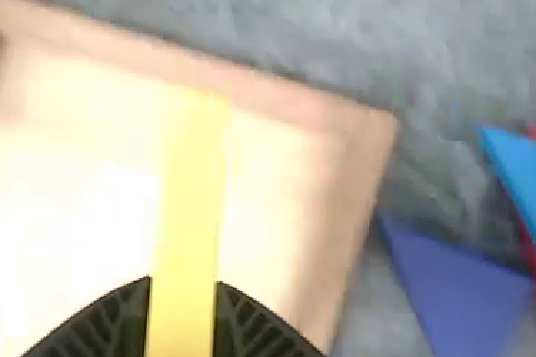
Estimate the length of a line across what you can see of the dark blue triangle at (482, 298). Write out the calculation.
Real size ≈ 3.3 cm
Opposite edges: (420, 326), (529, 278)
Size in the image = √((529 − 420)² + (326 − 278)²) = 119 px
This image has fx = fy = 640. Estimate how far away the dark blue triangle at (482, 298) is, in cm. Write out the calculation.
Depth = focal length × real size ÷ size in the image = 640 × 3.3 ÷ 119 = 17.7 cm
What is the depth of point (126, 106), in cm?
18.2
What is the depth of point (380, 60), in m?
0.182
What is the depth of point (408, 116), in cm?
18.4
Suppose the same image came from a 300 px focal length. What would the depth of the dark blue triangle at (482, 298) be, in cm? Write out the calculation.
Depth = focal length × real size ÷ size in the image = 300 × 3.3 ÷ 119 = 8.3 cm
